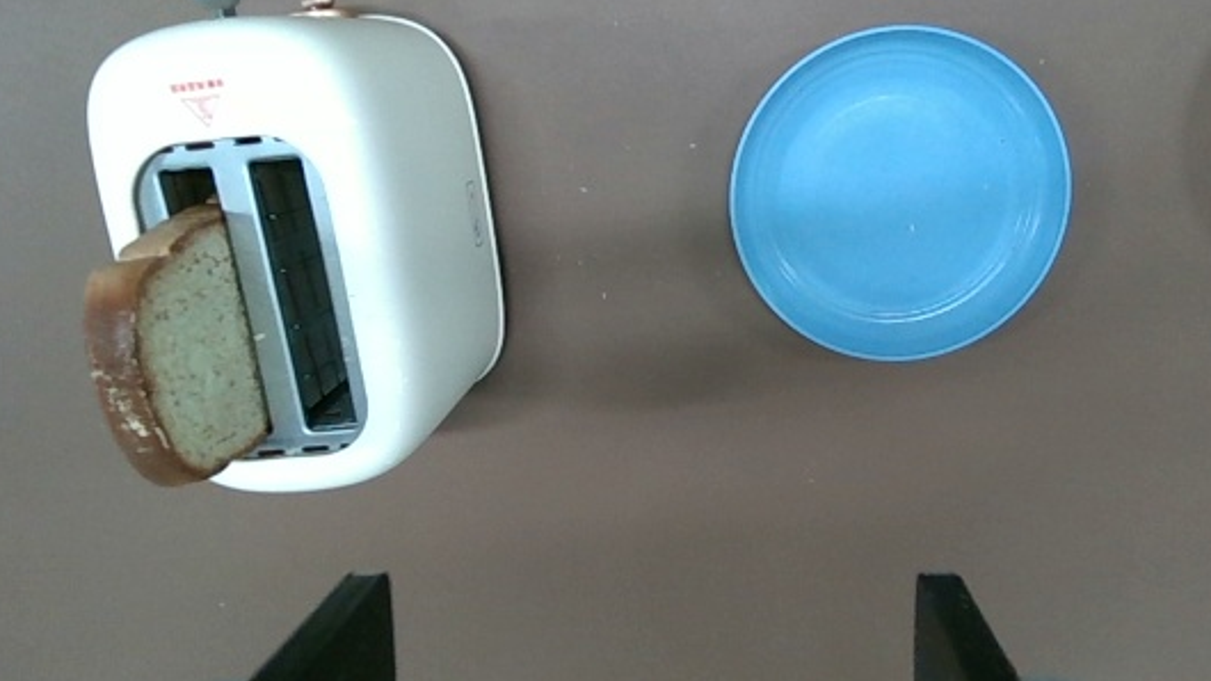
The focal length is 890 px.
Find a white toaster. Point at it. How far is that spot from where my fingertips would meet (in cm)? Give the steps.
Where the fingertips would meet: at (658, 591), depth ~ 16.4 cm
White toaster: at (327, 122), depth ~ 38.3 cm
Forward = object depth - fingertip depth = 38.3 - 16.4 = 21.9 cm
Right of the fingertips ~ -15.7 cm
Down from the fingertips ~ -12.1 cm
Distance = sqrt(forward**2 + right**2 + down**2) = sqrt(21.9**2 + (-15.7)**2 + (-12.1)**2) = 29.5 cm
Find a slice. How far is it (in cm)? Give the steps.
Position in the image: (170, 343)
Opposite edges: (144, 237), (200, 477)
Size in pixels = sqrt((200 - 144)**2 + (477 - 237)**2) = 246 px
True size ~ 10.1 cm
Distance = focal length * true size / size in pixels = 890 * 10.1 / 246 = 36.5 cm
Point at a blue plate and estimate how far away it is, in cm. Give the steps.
Position in the image: (901, 172)
Opposite edges: (748, 269), (1055, 116)
Size in pixels = sqrt((1055 - 748)**2 + (269 - 116)**2) = 343 px
True size ~ 19.7 cm
Distance = focal length * true size / size in pixels = 890 * 19.7 / 343 = 51.1 cm
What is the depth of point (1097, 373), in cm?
56.3
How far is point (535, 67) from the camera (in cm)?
53.1
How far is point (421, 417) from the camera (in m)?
0.429
